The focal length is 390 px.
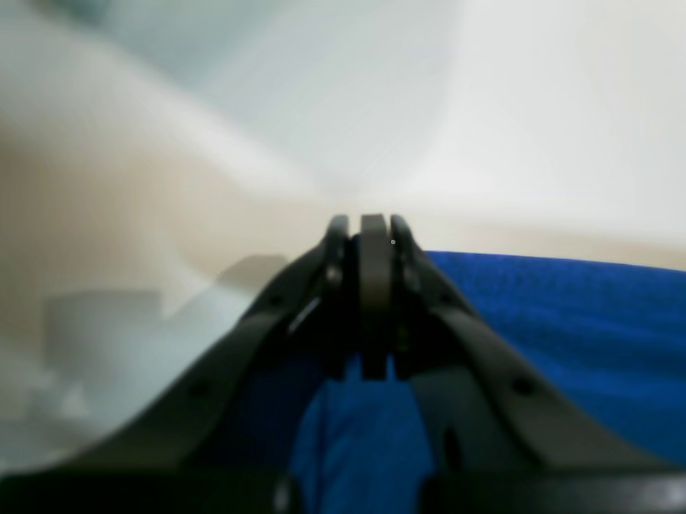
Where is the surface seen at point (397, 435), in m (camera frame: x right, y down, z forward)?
(0.025, 0.079, 0.170)

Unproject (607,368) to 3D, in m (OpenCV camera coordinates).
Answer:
(0.124, 0.052, 0.174)

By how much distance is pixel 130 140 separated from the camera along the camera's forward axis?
202 mm

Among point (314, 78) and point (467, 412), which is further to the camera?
point (314, 78)

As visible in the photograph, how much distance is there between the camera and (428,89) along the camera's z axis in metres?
0.209

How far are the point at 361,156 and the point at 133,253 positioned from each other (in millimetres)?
124

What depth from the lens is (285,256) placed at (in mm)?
196

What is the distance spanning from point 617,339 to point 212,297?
194 millimetres

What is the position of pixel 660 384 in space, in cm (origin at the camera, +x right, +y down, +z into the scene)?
(15.1, 6.1, 17.4)

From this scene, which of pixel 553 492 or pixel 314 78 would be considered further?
pixel 314 78

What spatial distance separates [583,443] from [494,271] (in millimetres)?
133

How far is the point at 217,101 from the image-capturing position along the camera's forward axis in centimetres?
20.5

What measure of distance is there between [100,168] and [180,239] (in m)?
0.054

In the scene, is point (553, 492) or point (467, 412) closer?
point (553, 492)

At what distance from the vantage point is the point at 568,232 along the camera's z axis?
204 mm

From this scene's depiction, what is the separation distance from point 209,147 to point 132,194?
1.75 inches

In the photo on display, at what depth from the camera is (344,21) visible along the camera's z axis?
211 millimetres

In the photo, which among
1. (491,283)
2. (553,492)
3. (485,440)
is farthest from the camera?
(491,283)

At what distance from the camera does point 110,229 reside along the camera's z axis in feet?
0.645

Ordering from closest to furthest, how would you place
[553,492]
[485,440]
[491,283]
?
[553,492] < [485,440] < [491,283]

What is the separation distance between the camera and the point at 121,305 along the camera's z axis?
19.3 centimetres

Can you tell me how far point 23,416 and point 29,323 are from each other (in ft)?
0.143

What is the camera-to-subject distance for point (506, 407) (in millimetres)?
56
